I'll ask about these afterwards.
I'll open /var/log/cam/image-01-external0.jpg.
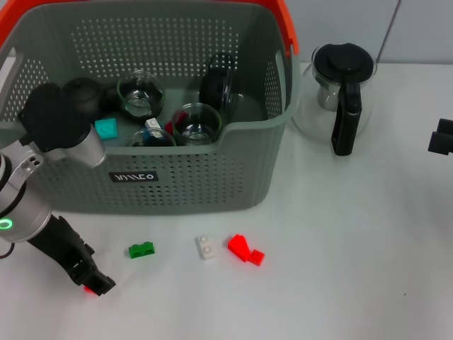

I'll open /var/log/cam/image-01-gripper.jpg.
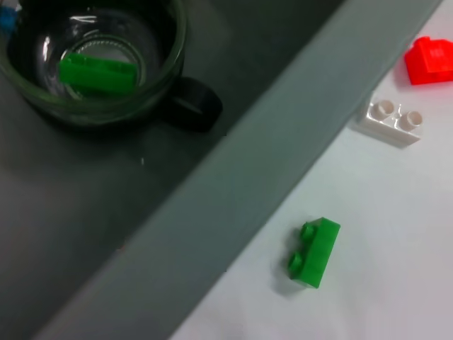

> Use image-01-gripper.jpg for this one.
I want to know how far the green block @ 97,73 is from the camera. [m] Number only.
0.190
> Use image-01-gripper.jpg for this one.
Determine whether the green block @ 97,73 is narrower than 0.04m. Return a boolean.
True
